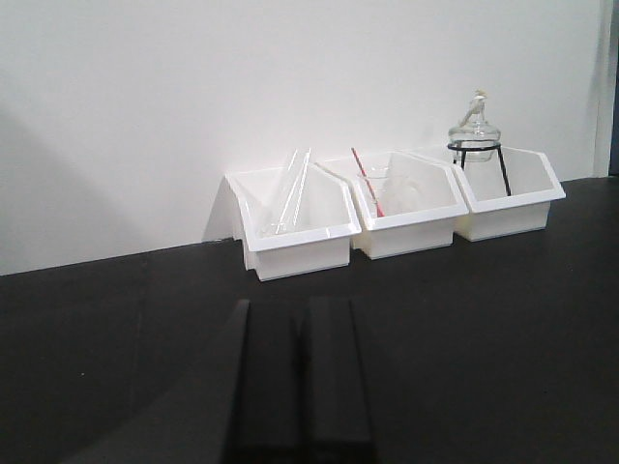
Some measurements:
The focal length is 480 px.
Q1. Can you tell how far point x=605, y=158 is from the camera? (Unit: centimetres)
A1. 98 cm, roughly.

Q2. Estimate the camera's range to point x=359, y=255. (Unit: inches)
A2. I'd estimate 27 in.

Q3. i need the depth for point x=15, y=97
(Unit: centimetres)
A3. It's about 69 cm away.

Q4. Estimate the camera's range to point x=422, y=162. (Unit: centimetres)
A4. Depth: 75 cm.

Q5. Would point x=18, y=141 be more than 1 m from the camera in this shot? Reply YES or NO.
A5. NO

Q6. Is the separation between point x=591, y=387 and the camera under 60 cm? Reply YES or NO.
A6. YES

